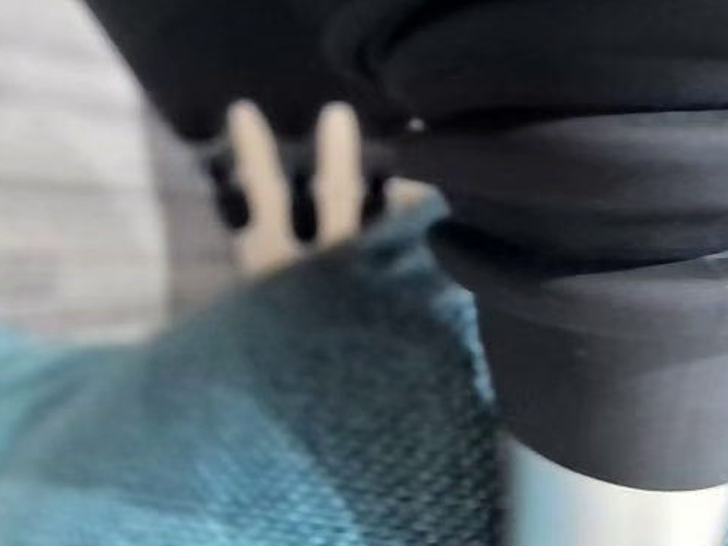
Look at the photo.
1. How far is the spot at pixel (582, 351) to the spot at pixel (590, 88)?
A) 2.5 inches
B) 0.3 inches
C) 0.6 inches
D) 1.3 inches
D
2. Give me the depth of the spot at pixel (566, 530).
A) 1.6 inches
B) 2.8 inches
B
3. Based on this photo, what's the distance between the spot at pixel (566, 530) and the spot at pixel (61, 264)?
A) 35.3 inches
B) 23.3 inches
B
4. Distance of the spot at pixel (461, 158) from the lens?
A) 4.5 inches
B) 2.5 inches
B
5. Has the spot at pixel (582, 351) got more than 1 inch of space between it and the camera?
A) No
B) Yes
B
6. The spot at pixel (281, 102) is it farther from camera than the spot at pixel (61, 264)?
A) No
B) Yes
A
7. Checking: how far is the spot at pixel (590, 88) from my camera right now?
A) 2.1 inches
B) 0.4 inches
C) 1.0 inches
A
